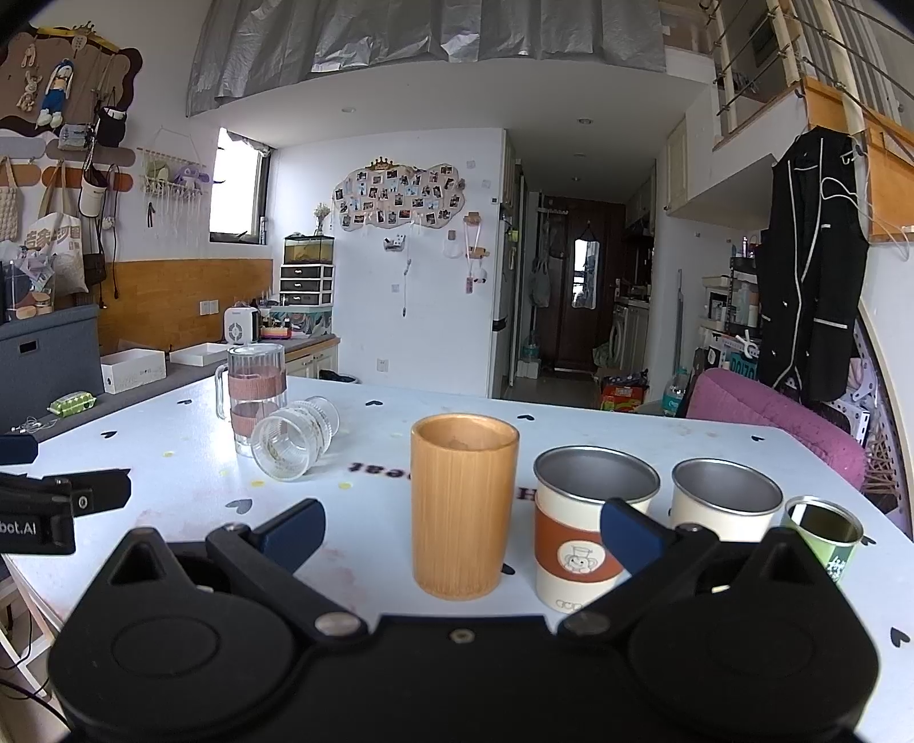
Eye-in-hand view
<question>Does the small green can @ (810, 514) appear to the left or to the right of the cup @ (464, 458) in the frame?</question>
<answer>right</answer>
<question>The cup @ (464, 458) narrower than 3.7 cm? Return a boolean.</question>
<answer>false</answer>
